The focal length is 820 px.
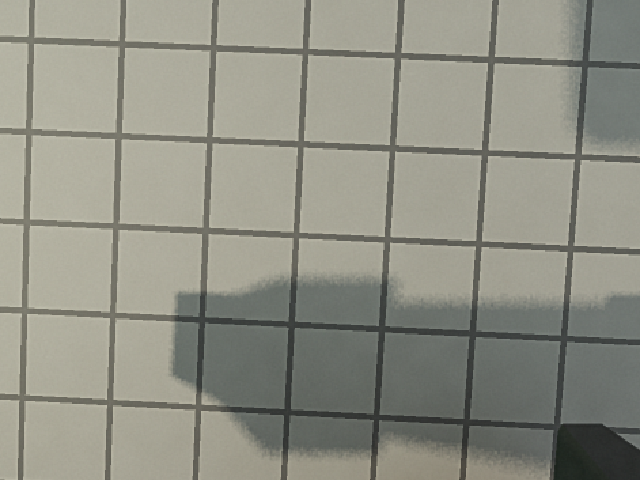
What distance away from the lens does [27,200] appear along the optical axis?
0.559ft

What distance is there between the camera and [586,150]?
6.94 inches

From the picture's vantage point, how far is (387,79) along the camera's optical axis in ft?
0.564

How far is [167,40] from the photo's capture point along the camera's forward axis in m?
0.168

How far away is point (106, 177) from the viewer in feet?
0.560

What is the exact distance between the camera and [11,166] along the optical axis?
169 millimetres

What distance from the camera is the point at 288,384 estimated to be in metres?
0.179

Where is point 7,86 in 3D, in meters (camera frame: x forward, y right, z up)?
(0.167, -0.066, 0.033)

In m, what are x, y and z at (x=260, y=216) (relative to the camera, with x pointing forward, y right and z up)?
(0.174, -0.013, 0.005)

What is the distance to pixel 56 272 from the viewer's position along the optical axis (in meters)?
0.173

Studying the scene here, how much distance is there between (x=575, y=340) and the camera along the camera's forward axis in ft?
0.594
